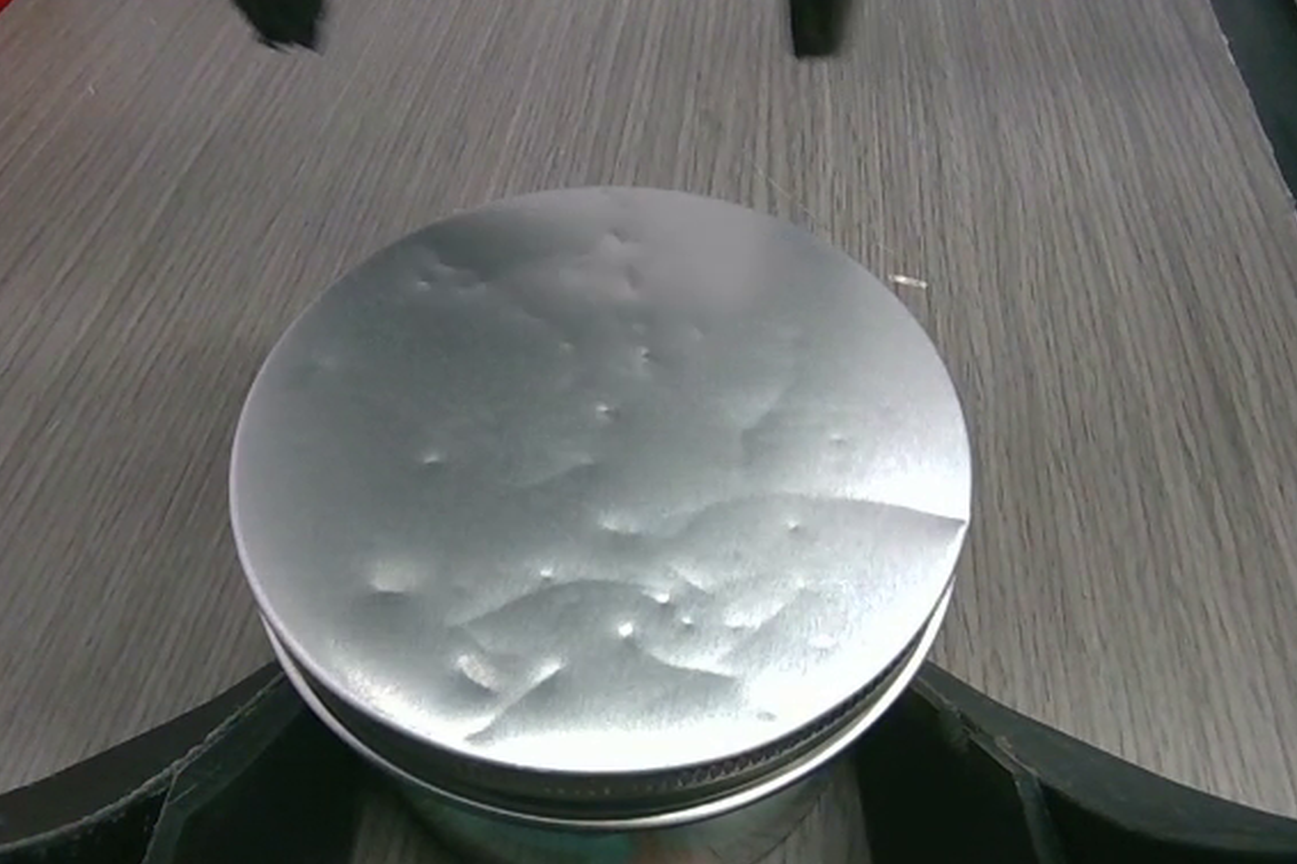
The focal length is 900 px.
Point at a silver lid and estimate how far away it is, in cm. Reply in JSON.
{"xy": [599, 475], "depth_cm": 9.4}
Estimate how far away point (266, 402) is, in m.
0.100
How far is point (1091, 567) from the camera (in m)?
0.165
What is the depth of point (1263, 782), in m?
0.142
